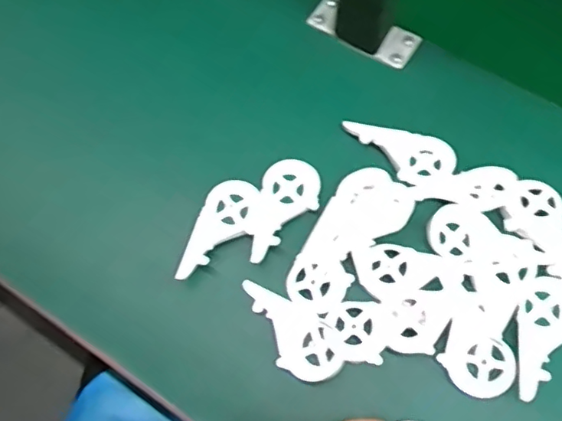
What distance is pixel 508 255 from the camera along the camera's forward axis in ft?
1.373

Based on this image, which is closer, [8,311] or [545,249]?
[545,249]

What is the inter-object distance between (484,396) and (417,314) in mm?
72

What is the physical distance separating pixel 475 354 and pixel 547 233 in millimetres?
114

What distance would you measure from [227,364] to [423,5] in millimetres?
383

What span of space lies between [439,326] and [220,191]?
204 mm

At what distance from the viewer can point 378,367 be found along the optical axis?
16.04 inches

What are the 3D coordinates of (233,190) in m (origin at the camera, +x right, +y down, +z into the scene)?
(-0.040, -0.017, 0.466)

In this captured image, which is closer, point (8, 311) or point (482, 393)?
point (482, 393)

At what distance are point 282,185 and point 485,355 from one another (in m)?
0.205

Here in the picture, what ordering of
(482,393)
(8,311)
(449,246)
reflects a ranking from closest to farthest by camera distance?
(482,393), (449,246), (8,311)

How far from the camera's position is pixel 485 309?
416 mm

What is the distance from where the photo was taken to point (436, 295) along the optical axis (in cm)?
41.9

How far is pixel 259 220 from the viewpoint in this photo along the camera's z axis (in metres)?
0.451

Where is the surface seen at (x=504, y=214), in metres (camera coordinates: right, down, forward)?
(0.178, 0.003, 0.441)

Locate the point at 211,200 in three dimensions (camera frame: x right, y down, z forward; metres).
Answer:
(-0.058, -0.008, 0.460)

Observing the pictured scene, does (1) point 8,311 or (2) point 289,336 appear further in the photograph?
(1) point 8,311

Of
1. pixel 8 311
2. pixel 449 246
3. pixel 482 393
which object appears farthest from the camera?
pixel 8 311

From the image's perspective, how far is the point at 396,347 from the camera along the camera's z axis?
408 mm

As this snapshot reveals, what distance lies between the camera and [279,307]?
16.54 inches

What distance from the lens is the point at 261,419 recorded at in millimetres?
396

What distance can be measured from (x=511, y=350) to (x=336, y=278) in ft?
0.448

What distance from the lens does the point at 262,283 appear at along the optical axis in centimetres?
43.0
